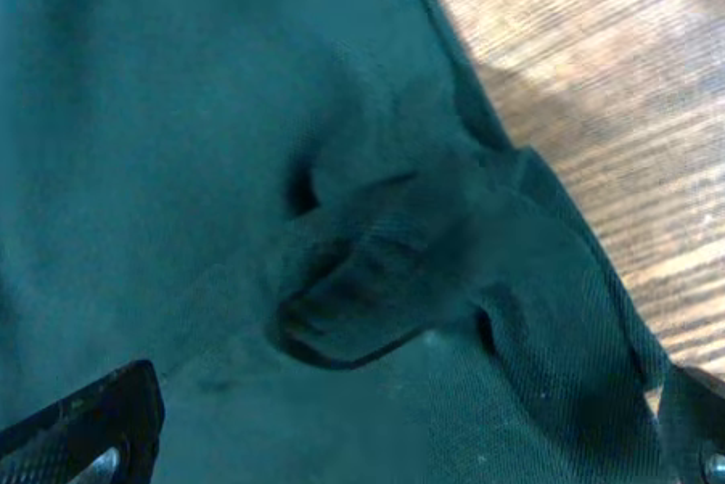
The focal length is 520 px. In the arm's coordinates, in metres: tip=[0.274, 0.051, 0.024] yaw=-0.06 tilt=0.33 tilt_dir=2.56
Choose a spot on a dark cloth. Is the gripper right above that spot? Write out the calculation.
Dark cloth: at (264, 216)
Going straight down, the gripper lands at: (460, 310)
Gap right in the picture: about -0.055 m
Gap up in the picture: about 0.018 m
Picture right, in the arm's axes = (cos(yaw), sin(yaw)) = (cos(-0.06), sin(-0.06)) = (0.998, -0.060)
Picture up, in the arm's axes = (-sin(yaw), cos(yaw)) = (0.060, 0.998)
Move = gap right * picture right + gap up * picture up = -0.055 * (0.998, -0.060) + 0.018 * (0.060, 0.998) = (-0.054, 0.021) m
Goal = tip + move = (0.274, 0.051) + (-0.054, 0.021) = (0.220, 0.072) m
Length of the move = sqrt((-0.054)^2 + 0.021^2) = 0.058 m
Lined up (within 0.02 m)? 0.058 >= 0.02, so no
